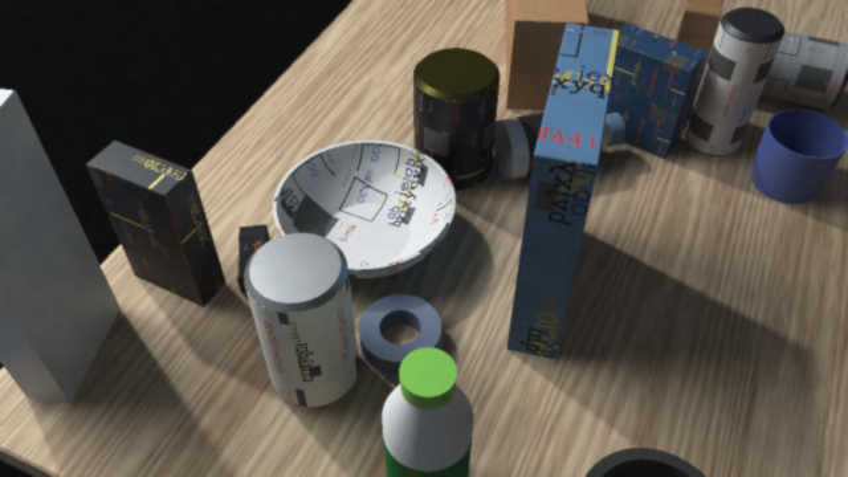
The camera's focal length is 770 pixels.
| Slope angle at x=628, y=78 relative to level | 90° |
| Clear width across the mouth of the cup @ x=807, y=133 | 2.5 inches |
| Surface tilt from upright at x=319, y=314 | 0° |
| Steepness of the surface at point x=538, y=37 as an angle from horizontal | 90° |
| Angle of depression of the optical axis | 48° |
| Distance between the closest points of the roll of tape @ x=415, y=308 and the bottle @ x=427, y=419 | 2.7 inches |
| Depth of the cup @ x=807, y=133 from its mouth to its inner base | 2.0 inches |
